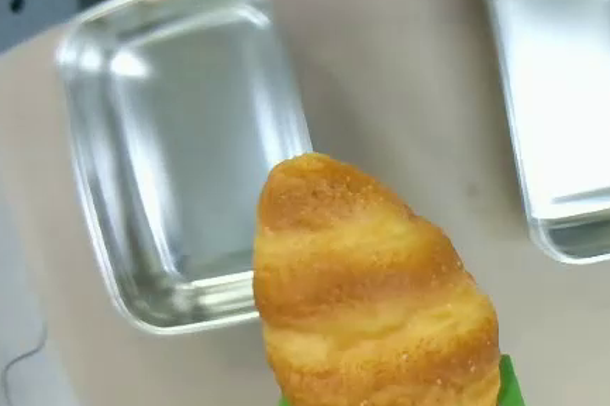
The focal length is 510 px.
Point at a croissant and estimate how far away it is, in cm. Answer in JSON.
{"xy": [374, 350], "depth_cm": 11.2}
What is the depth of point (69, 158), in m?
0.30
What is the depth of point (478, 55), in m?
0.29
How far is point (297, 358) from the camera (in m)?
0.11
